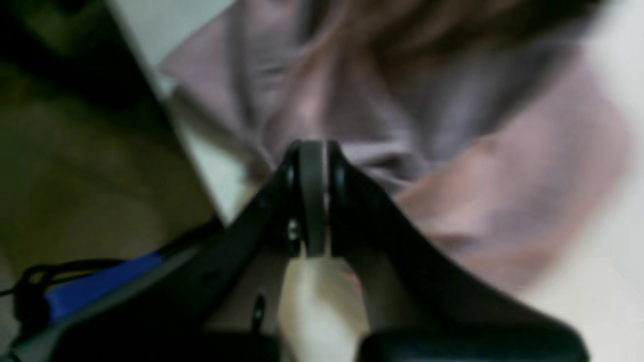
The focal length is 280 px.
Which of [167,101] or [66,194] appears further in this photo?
[66,194]

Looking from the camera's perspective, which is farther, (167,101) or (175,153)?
(175,153)

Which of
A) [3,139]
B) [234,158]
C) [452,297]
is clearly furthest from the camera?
[3,139]

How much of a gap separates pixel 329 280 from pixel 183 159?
92.2cm

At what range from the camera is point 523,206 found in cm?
15.2

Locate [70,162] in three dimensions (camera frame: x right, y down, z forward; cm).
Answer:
(-87.0, -6.7, 94.1)

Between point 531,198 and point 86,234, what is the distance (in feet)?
4.112

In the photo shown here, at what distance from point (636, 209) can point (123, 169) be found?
117.3 centimetres

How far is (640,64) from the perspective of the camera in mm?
158

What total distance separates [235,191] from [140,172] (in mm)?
965

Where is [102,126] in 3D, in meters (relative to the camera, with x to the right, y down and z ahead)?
(-0.746, -0.187, 0.928)

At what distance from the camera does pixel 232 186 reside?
0.554 feet

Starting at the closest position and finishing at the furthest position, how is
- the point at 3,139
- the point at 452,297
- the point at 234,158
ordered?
the point at 452,297 → the point at 234,158 → the point at 3,139

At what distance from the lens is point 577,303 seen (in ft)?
0.573

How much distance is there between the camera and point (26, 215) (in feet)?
3.117

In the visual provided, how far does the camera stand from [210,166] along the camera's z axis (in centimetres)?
17.0

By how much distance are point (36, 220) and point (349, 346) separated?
128.5cm

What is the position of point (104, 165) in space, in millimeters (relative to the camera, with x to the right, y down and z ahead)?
(-750, -55, 942)

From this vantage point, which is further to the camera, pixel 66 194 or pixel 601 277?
pixel 66 194

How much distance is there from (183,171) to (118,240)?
0.341 m

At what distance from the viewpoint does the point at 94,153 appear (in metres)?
0.938

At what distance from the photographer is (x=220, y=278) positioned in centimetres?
5.6

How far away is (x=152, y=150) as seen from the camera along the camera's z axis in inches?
36.98
